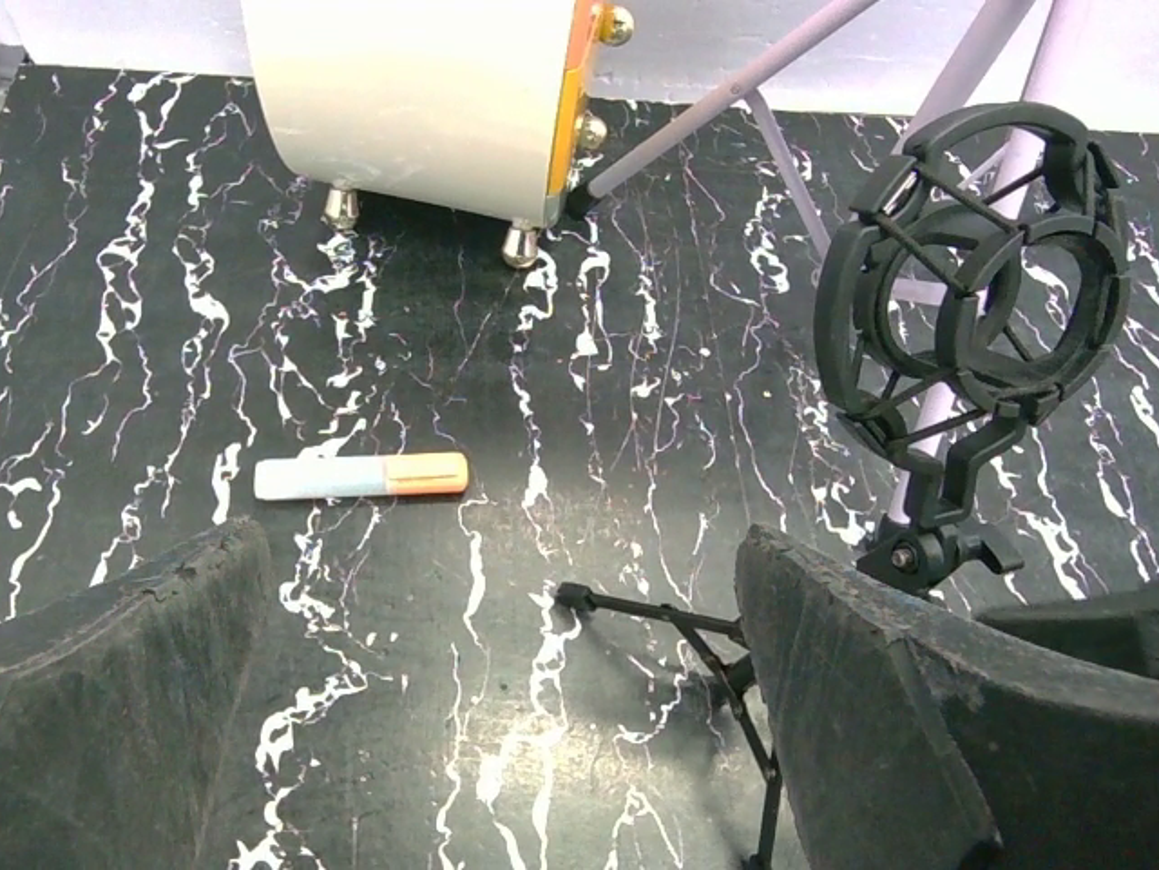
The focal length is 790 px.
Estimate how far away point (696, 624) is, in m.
0.400
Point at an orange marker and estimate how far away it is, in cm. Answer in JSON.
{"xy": [361, 477], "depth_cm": 43.9}
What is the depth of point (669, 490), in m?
0.467
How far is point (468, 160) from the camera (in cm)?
43.2
